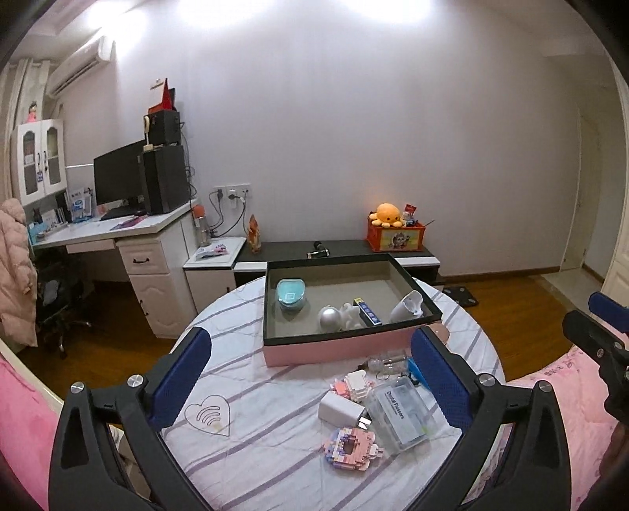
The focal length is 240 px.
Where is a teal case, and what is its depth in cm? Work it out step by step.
Pixel: (290, 296)
Edge pixels: (276, 296), (305, 296)
Apparent span = 305 - 276 = 29 px
Physical span ≈ 5.3 cm
Distance = focal length × physical span / apparent span = 240 × 5.3 / 29 = 43.9 cm
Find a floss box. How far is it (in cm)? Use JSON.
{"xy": [401, 413], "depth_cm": 22.0}
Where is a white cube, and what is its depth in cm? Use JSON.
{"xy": [341, 409], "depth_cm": 23.5}
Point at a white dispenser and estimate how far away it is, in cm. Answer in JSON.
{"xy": [407, 307], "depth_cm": 40.0}
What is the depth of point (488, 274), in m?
1.786
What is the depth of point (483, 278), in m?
1.795
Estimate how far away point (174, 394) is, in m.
0.068
